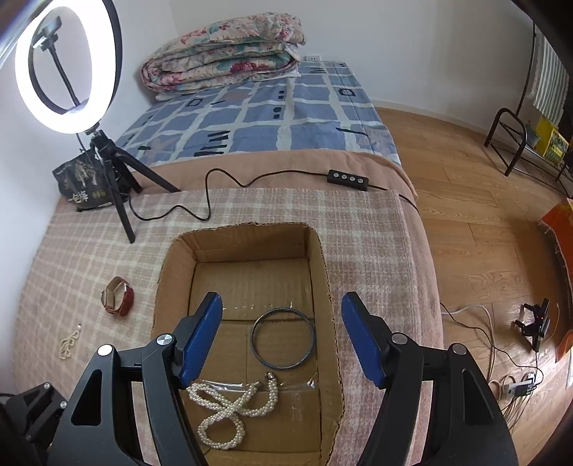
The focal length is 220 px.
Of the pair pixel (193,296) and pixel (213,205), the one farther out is pixel (213,205).
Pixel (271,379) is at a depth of 19.6 cm.
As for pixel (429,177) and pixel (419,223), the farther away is pixel (429,177).
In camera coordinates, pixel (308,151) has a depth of 40.3 cm.
